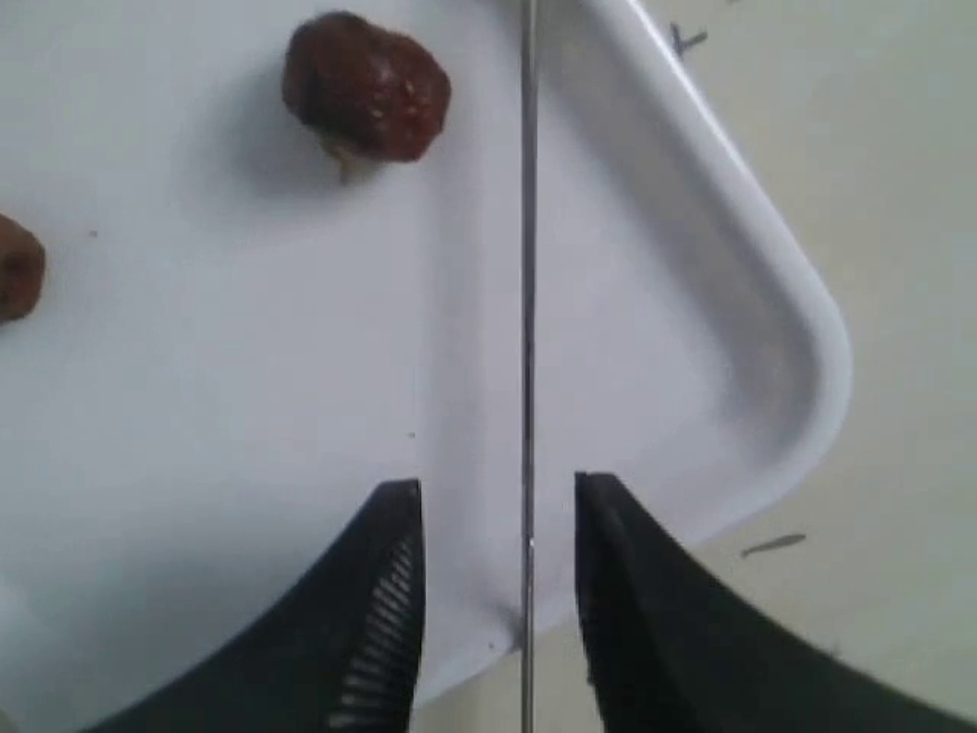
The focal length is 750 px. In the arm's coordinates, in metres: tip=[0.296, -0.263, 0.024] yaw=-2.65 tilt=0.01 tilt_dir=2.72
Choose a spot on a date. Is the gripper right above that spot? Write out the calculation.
Date: pixel (367, 84)
Going straight down, the gripper lands at: (492, 427)
Gap right in the image ≈ -0.020 m
Gap up in the image ≈ 0.067 m
Image right, in the arm's axes = (cos(yaw), sin(yaw)) = (cos(-2.65), sin(-2.65)) = (-0.882, -0.472)
Image up, in the arm's axes = (-sin(yaw), cos(yaw)) = (0.472, -0.882)
Move = gap right · image right + gap up · image up = -0.020 · (-0.882, -0.472) + 0.067 · (0.472, -0.882) = (0.049, -0.050) m
New position = tip + move = (0.296, -0.263) + (0.049, -0.050) = (0.345, -0.313) m
Length of the move = √(0.049² + (-0.050)²) = 0.070 m
Lined up (within 0.02 m)? 0.070 ≥ 0.02, so no
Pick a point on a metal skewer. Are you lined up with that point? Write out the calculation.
Metal skewer: pixel (527, 304)
Going straight down, the gripper lands at: (492, 427)
Gap right in the image ≈ 0.007 m
Gap up in the image ≈ 0.026 m
Image right, in the arm's axes = (cos(yaw), sin(yaw)) = (cos(-2.65), sin(-2.65)) = (-0.882, -0.472)
Image up, in the arm's axes = (-sin(yaw), cos(yaw)) = (0.472, -0.882)
Move = gap right · image right + gap up · image up = 0.007 · (-0.882, -0.472) + 0.026 · (0.472, -0.882) = (0.006, -0.026) m
New position = tip + move = (0.296, -0.263) + (0.006, -0.026) = (0.302, -0.289) m
Length of the move = √(0.006² + (-0.026)²) = 0.027 m
Lined up (within 0.02 m)? 0.027 ≥ 0.02, so no
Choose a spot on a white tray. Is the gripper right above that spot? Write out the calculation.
White tray: pixel (229, 382)
Going straight down, the gripper lands at: (492, 427)
Gap right in the image ≈ -0.053 m
Gap up in the image ≈ 0.010 m
Image right, in the arm's axes = (cos(yaw), sin(yaw)) = (cos(-2.65), sin(-2.65)) = (-0.882, -0.472)
Image up, in the arm's axes = (-sin(yaw), cos(yaw)) = (0.472, -0.882)
Move = gap right · image right + gap up · image up = -0.053 · (-0.882, -0.472) + 0.010 · (0.472, -0.882) = (0.051, 0.016) m
New position = tip + move = (0.296, -0.263) + (0.051, 0.016) = (0.347, -0.247) m
Length of the move = √(0.051² + 0.016²) = 0.053 m
Lined up (within 0.02 m)? 0.053 ≥ 0.02, so no
